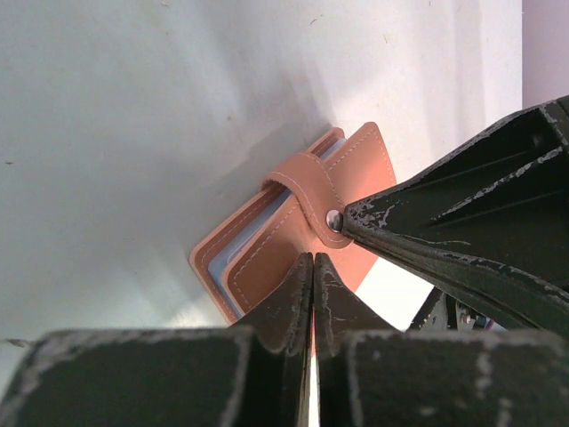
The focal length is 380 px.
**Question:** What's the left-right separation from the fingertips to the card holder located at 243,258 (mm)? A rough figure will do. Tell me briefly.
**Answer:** About 24 mm left.

